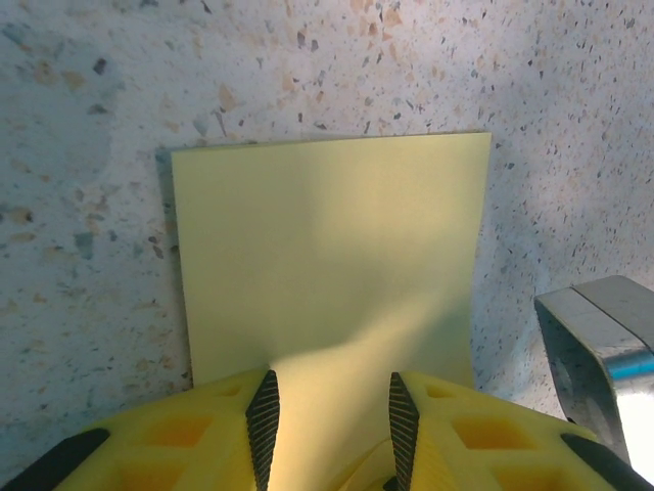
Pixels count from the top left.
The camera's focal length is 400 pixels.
### So how far away from us is pixel <334, 203> in this picture?
A) 91 millimetres
B) 177 millimetres
C) 24 millimetres
D) 47 millimetres
A

### Is the separation between pixel <550, 313> and the camera under 200 millimetres?
A) Yes
B) No
A

### What's the distance between pixel <334, 203> and pixel <550, 313>?
A) 101 millimetres
B) 162 millimetres
C) 62 millimetres
C

### In this picture, how far from the camera is pixel <535, 383>?
A) 395 millimetres
B) 198 millimetres
B

### What's the camera depth reading for pixel <566, 211>?
A) 87 millimetres
B) 169 millimetres
B

### Let me know the depth of pixel <344, 430>.
A) 169 millimetres
B) 79 millimetres
C) 115 millimetres
D) 54 millimetres
C

